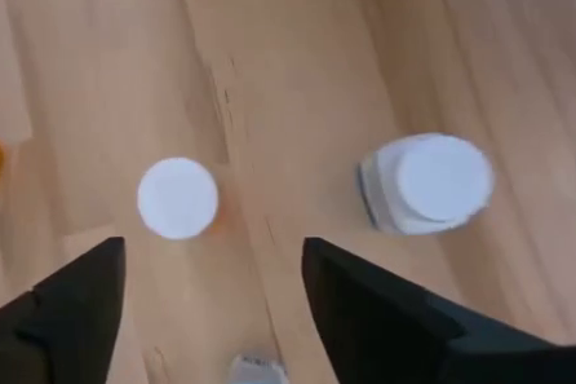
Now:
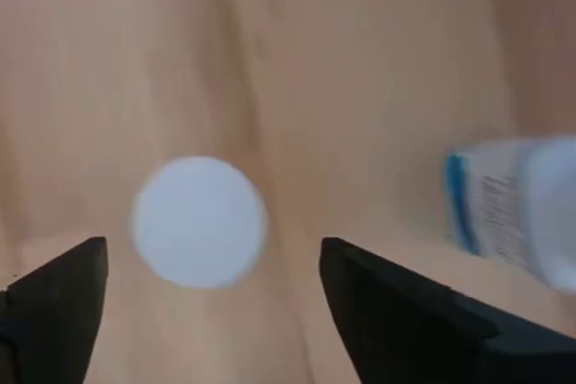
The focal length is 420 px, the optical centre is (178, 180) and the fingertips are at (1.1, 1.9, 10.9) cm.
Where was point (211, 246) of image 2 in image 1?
[187, 210]
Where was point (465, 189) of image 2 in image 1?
[365, 184]
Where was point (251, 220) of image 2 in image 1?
[211, 196]
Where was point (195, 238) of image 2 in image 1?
[177, 205]
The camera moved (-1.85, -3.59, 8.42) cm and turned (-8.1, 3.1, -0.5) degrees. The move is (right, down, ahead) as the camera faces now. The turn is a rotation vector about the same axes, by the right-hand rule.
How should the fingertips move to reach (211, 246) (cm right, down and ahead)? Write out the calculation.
Match in image 1: (187, 210)
Lens distortion: small
Without the rotation = (187, 210) rotated by (8.1, -3.1, 0.5) degrees = (164, 150)
Disparity in y = 150 - 246 = -96 px
Pixels from centre = 150 - 180 = -30 px
Depth = (focal length · move down - pixels from centre · move ahead) / disparity = (420 · (-3.59) - (-30) · 8.42) / (-96) = (-1507.8 - (-252.6)) / (-96) = -1255.2 / (-96) = 13.1 cm
Right of the camera = (x - centre x) · depth / focal length = (211 - 178) · 13.1 / 420 = 1.0 cm
Down from the camera = (y - centre y) · depth / focal length = (246 - 180) · 13.1 / 420 = 2.1 cm
From the fingertips = (right, down, depth) - fingertips = (1.0, 2.1, 13.1) - (1.1, 1.9, 10.9) = (-0.1, 0.2, 2.2) cm
Is that point where the fingertips would close? no
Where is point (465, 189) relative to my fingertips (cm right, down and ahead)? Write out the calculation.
Match in image 1: (365, 184)
Lens distortion: small
Without the rotation = (365, 184) rotated by (8.1, -3.1, 0.5) degrees = (340, 126)
Disparity in x = 340 - 465 = -125 px
Pixels from centre = 340 - 178 = 162 px
Depth = (focal length · move right - pixels from centre · move ahead) / disparity = (420 · (-1.85) - 162 · 8.42) / (-125) = (-777 - 1364.04) / (-125) = -2141.04 / (-125) = 17.1 cm
Right of the camera = (x - centre x) · depth / focal length = (465 - 178) · 17.1 / 420 = 11.7 cm
Down from the camera = (y - centre y) · depth / focal length = (189 - 180) · 17.1 / 420 = 0.4 cm
From the fingertips = (right, down, depth) - fingertips = (11.7, 0.4, 17.1) - (1.1, 1.9, 10.9) = (10.6, -1.5, 6.2) cm
Is that point where the fingertips would close? no
